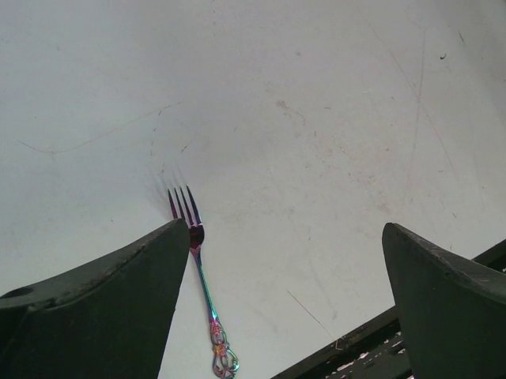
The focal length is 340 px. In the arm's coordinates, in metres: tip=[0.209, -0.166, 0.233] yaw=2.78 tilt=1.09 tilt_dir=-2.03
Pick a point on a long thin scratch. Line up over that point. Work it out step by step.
Long thin scratch: at (286, 290)
Where the gripper would land: (244, 247)
Offset right in the picture ≈ 0.046 m
Offset up in the picture ≈ -0.046 m
Picture right, in the arm's axes = (cos(yaw), sin(yaw)) = (cos(2.78), sin(2.78)) = (-0.935, 0.354)
Picture up, in the arm's axes = (-sin(yaw), cos(yaw)) = (-0.354, -0.935)
Move = offset right × picture right + offset up × picture up = 0.046 × (-0.935, 0.354) + (-0.046) × (-0.354, -0.935) = (-0.027, 0.059) m
Target = tip + move = (0.209, -0.166) + (-0.027, 0.059) = (0.182, -0.107) m
Length of the move = √((-0.027)² + 0.059²) = 0.065 m
Lined up before moving (within 0.02 m)? 0.065 ≥ 0.02, so no
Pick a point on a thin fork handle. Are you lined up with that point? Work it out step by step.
Thin fork handle: at (225, 362)
Where the gripper would land: (244, 247)
Offset right in the picture ≈ -0.017 m
Offset up in the picture ≈ -0.116 m
Picture right, in the arm's axes = (cos(yaw), sin(yaw)) = (cos(2.78), sin(2.78)) = (-0.935, 0.354)
Picture up, in the arm's axes = (-sin(yaw), cos(yaw)) = (-0.354, -0.935)
Move = offset right × picture right + offset up × picture up = -0.017 × (-0.935, 0.354) + (-0.116) × (-0.354, -0.935) = (0.057, 0.102) m
Target = tip + move = (0.209, -0.166) + (0.057, 0.102) = (0.266, -0.064) m
Length of the move = √(0.057² + 0.102²) = 0.117 m
Lined up (within 0.02 m)? 0.117 ≥ 0.02, so no
